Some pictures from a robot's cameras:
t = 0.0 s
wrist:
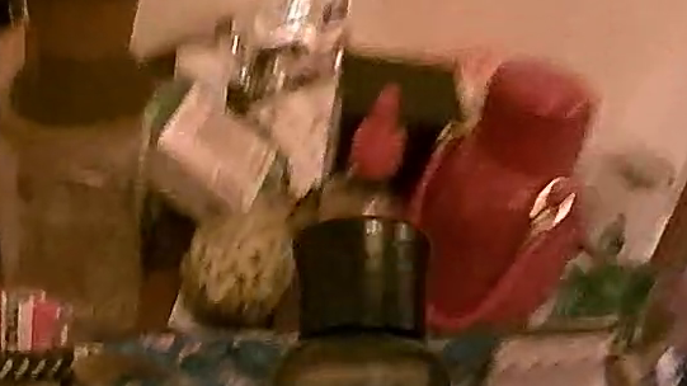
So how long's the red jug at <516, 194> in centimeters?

15.4 centimetres.

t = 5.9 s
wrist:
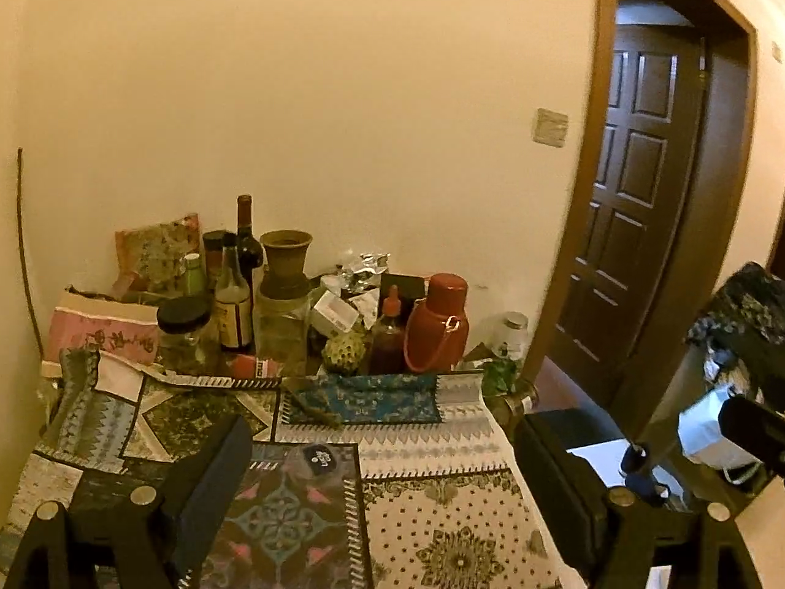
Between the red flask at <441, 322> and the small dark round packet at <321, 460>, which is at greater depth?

The red flask.

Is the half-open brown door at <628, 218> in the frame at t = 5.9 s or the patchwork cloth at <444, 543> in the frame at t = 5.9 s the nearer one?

The patchwork cloth.

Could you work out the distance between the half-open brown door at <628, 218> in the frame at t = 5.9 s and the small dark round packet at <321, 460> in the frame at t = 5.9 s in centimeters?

165.9 centimetres.

